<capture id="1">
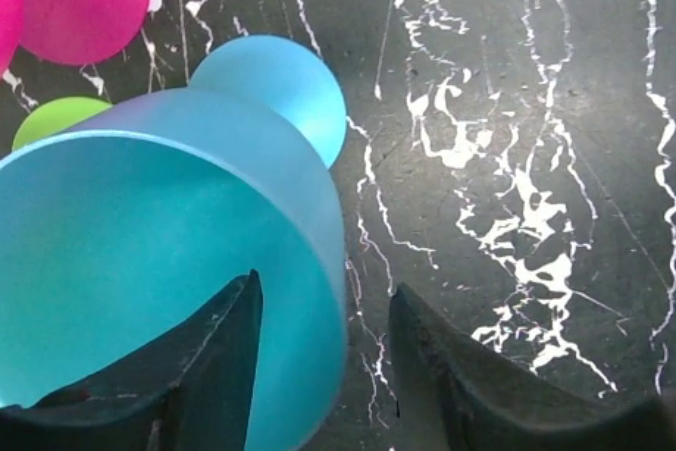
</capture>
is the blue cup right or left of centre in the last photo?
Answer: left
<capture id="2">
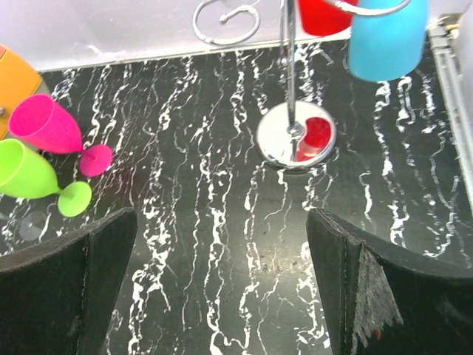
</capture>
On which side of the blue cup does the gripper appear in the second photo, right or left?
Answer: left
